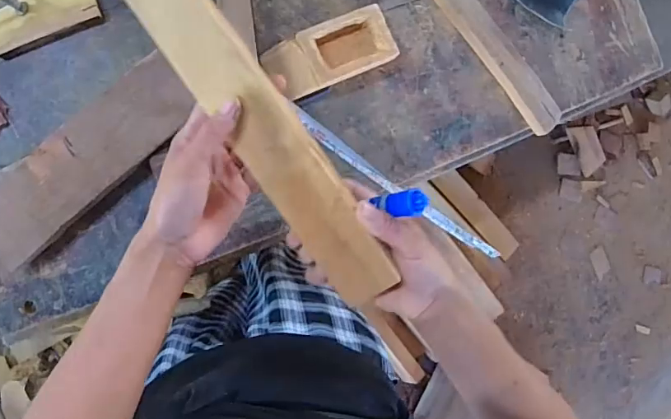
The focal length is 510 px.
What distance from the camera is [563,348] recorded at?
1.479 meters

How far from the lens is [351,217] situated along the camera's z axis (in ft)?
1.224

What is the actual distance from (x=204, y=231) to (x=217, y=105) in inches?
3.76

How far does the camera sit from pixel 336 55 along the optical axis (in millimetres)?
568

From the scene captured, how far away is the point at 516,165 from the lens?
1414 mm

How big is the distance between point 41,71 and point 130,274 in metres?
0.349

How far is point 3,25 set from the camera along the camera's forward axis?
0.494 meters

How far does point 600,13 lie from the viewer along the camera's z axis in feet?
2.085

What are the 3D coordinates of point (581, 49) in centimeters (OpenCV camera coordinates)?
(35.7, -21.8, 63.5)

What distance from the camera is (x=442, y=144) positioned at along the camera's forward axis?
611mm

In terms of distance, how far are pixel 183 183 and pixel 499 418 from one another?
1.014 feet

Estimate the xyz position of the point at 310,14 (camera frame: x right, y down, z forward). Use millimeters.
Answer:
(-25, -232, 572)

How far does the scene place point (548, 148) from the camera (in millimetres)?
1445

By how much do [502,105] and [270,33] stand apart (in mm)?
305

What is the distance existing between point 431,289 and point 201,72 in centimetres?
25.2

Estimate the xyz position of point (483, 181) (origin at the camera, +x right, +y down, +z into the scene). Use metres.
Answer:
(0.420, -0.075, 1.390)

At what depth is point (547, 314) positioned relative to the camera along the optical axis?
4.813 feet
